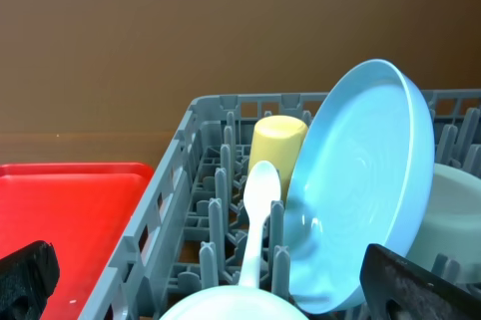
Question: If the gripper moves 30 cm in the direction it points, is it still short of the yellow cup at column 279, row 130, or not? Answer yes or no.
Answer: no

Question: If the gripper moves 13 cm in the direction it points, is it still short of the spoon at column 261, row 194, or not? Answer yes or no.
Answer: yes

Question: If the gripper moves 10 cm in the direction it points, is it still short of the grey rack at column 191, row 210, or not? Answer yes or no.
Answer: yes

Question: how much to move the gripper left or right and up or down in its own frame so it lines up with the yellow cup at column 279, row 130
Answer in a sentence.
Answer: Shift 7.2 cm to the right and 5.5 cm down.

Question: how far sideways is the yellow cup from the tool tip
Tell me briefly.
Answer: About 7.2 cm to the right.

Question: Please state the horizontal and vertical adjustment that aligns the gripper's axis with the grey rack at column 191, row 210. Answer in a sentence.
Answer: The alignment correction needed for the grey rack at column 191, row 210 in the gripper's own frame is 2.0 cm to the left and 16.4 cm down.

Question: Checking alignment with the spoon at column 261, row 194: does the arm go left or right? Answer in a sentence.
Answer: I'd say right.

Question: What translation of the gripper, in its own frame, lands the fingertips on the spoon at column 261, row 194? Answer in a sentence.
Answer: Using the gripper's own axes, the move from the fingertips to the spoon at column 261, row 194 is 4.7 cm to the right, 9.0 cm down and 16.6 cm forward.

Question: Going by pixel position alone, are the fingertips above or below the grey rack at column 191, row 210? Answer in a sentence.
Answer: In the image, the fingertips are below the grey rack at column 191, row 210.

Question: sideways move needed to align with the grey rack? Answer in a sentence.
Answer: I'd say 2.0 cm to the left.

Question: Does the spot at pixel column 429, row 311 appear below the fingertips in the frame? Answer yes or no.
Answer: Yes.

